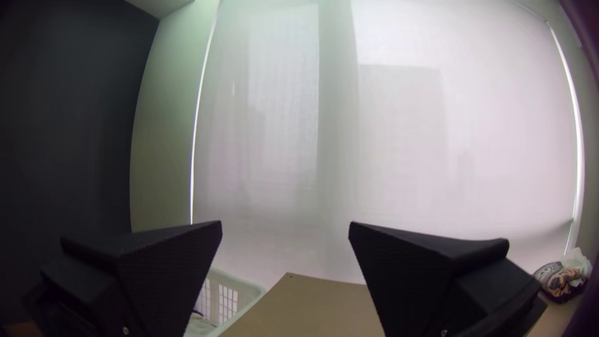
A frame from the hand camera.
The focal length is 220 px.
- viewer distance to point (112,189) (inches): 35.0
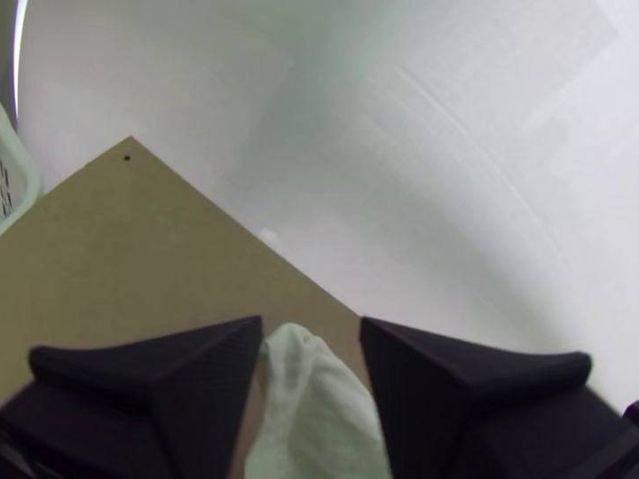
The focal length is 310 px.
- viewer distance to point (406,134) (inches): 9.6
